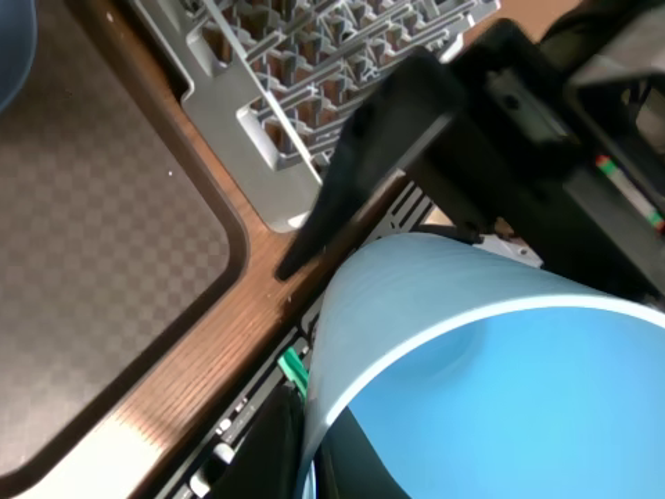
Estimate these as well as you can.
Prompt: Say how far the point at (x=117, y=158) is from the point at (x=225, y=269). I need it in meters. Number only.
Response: 0.139

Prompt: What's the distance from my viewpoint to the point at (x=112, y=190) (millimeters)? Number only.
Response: 361

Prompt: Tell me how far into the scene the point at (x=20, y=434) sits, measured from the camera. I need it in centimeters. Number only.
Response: 30.2

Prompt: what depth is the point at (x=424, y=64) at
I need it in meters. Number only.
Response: 0.129

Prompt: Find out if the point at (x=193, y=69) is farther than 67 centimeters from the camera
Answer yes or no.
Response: No

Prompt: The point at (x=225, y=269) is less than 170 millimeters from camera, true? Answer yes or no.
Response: No

